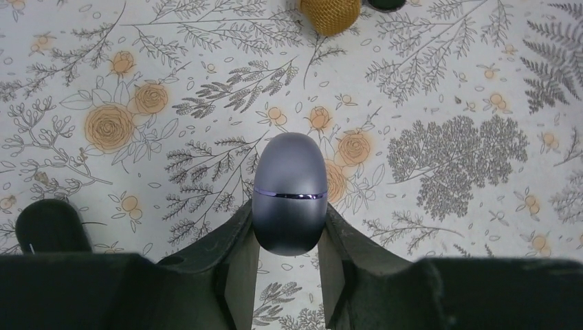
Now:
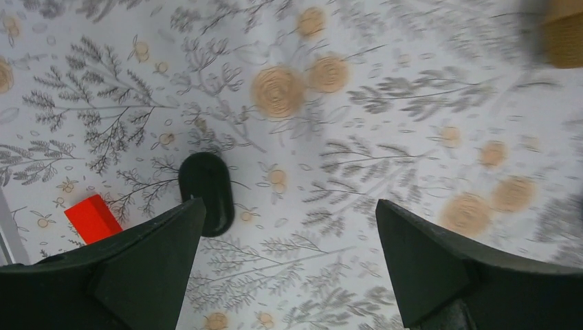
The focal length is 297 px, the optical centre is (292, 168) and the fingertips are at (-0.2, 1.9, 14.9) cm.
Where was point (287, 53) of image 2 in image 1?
[109, 92]
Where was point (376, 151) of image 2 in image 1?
[215, 149]
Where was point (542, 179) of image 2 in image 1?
[371, 126]
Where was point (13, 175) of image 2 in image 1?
out of view
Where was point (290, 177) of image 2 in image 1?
[143, 199]
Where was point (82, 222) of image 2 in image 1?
out of view
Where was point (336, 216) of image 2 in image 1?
[201, 223]
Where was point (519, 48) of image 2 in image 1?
[300, 33]
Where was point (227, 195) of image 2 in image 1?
[82, 240]
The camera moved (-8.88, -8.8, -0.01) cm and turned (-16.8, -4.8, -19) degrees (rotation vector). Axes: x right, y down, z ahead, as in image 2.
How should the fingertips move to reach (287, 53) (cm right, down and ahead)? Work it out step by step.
Same point in image 1: (109, 92)
Lens distortion: small
Without the rotation = (109, 92) rotated by (16.8, 4.8, 19) degrees = (169, -65)
Disparity in x = 169 − 287 = -118 px
Pixels from centre = 169 − 292 = -123 px
Depth = (focal length × move right − pixels from centre × move ahead) ÷ disparity = (297 × (-8.88) − (-123) × (-0.01)) ÷ (-118) = (-2637.36 − 1.23) ÷ (-118) = -2638.59 ÷ (-118) = 22.4 cm
Right of the camera = (x − centre x) × depth ÷ focal length = (287 − 292) × 22.4 ÷ 297 = -0.4 cm
Down from the camera = (y − centre y) × depth ÷ focal length = (53 − 168) × 22.4 ÷ 297 = -8.7 cm
Offset = (right, down, depth) − fingertips = (-0.4, -8.7, 22.4) − (-0.2, 1.9, 14.9) = (-0.2, -10.6, 7.5) cm
Between the fingers? no
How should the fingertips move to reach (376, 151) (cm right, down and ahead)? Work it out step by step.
Same point in image 1: (215, 149)
Lens distortion: small
Without the rotation = (215, 149) rotated by (16.8, 4.8, 19) degrees = (262, 38)
Disparity in x = 262 − 376 = -114 px
Pixels from centre = 262 − 292 = -30 px
Depth = (focal length × move right − pixels from centre × move ahead) ÷ disparity = (297 × (-8.88) − (-30) × (-0.01)) ÷ (-114) = (-2637.36 − 0.3) ÷ (-114) = -2637.66 ÷ (-114) = 23.1 cm
Right of the camera = (x − centre x) × depth ÷ focal length = (376 − 292) × 23.1 ÷ 297 = 6.5 cm
Down from the camera = (y − centre y) × depth ÷ focal length = (151 − 168) × 23.1 ÷ 297 = -1.3 cm
Offset = (right, down, depth) − fingertips = (6.5, -1.3, 23.1) − (-0.2, 1.9, 14.9) = (6.7, -3.2, 8.2) cm
Between the fingers? no
